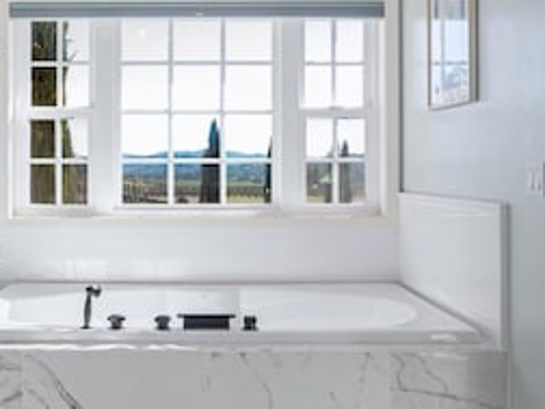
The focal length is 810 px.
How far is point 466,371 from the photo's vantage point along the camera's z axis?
2777 mm

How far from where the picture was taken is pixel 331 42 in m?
4.09

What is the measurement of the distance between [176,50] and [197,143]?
1.58 feet

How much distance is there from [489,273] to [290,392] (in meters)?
0.80

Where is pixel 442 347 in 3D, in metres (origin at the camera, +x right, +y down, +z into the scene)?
(0.58, 0.48, 2.81)

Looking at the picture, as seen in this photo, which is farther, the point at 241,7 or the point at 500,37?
the point at 241,7

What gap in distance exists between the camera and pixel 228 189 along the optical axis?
13.4ft

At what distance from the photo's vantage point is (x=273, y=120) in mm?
4086

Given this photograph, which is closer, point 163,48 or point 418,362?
point 418,362

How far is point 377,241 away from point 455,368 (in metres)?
1.24

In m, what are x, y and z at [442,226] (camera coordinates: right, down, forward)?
(0.69, 0.08, 3.32)

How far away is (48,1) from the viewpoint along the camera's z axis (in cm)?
382

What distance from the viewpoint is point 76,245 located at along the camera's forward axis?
12.8ft

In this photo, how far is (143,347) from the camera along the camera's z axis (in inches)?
108

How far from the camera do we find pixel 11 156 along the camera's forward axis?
12.9 ft

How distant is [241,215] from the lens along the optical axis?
157 inches

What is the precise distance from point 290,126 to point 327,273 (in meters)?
0.76

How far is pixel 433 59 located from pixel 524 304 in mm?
1238

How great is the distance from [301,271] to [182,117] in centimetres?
97

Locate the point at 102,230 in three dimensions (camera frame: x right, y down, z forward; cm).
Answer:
(-82, 12, 389)

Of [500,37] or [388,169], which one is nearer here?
[500,37]
